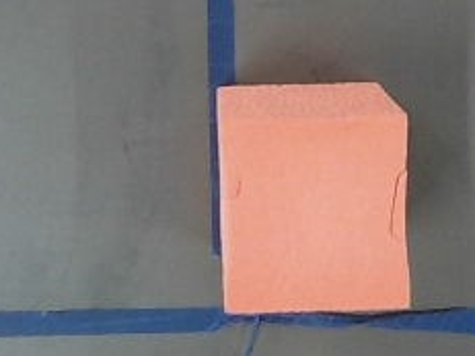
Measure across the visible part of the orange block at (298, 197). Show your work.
Actual size ≈ 5.7 cm
Edges: (220, 200), (403, 195)
Size in pixels = √((403 − 220)² + (200 − 195)²) = 183 px
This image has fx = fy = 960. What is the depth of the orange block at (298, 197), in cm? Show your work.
Distance = focal length × actual size ÷ size in pixels = 960 × 5.7 ÷ 183 = 29.9 cm
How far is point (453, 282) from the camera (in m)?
0.364
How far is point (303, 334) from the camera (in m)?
0.367
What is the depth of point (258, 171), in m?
0.298
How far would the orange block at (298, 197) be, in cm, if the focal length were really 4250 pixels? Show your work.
Distance = focal length × actual size ÷ size in pixels = 4250 × 5.7 ÷ 183 = 132.4 cm
